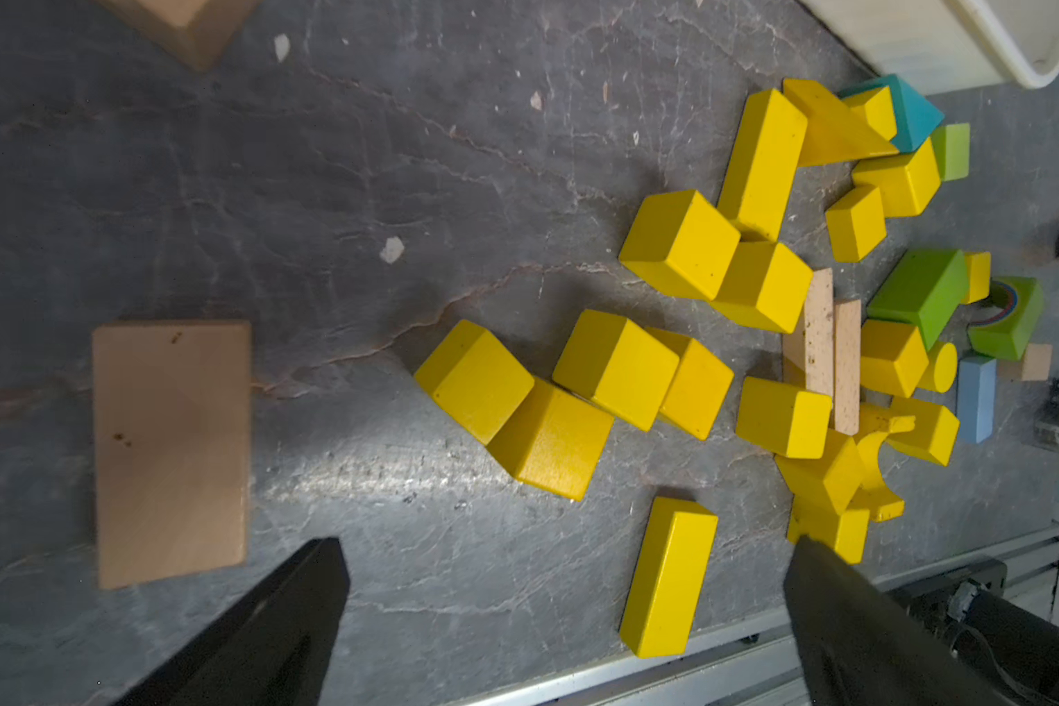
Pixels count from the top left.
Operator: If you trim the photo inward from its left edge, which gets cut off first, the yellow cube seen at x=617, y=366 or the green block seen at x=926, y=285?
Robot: the yellow cube
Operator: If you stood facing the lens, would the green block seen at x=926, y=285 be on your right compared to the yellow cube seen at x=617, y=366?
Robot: no
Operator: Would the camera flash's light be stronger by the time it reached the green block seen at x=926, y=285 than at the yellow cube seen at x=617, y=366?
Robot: no
